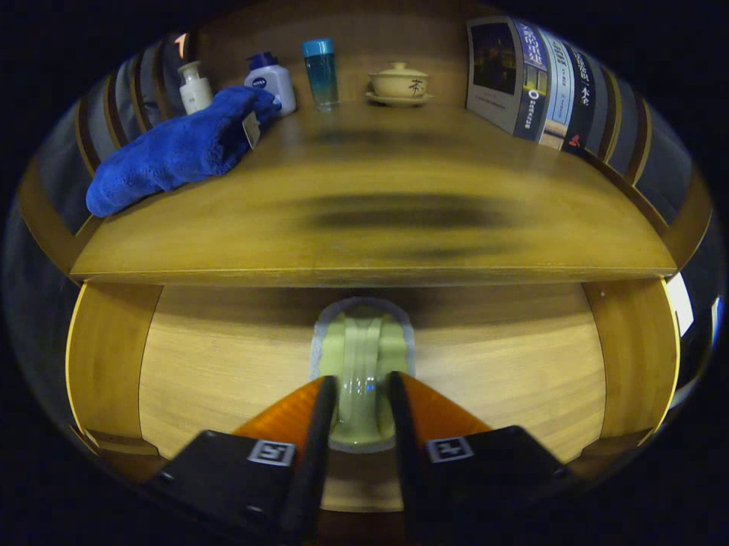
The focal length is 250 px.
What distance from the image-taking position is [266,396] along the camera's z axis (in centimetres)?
15.3

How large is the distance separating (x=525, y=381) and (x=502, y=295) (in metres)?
0.090

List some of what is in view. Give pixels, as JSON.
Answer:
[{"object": "pale green handle", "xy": [361, 356]}]

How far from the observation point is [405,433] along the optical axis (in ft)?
0.246

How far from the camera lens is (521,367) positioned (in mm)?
150

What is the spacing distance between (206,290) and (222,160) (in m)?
0.148

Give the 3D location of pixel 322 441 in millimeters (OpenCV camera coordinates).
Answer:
(-16, 73, 69)

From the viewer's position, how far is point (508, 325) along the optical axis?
172 mm

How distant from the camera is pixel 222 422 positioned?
0.135 m

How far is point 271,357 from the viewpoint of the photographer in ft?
0.568

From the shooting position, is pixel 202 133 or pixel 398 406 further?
pixel 202 133

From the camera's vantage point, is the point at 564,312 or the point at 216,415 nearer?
the point at 216,415

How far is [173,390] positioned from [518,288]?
0.343 meters

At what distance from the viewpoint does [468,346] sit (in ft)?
0.544

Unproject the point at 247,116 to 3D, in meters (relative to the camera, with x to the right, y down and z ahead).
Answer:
(-0.111, -0.171, 0.163)

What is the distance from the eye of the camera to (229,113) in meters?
0.131

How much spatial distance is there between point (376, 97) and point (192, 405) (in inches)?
17.26

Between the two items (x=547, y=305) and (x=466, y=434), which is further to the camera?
(x=547, y=305)
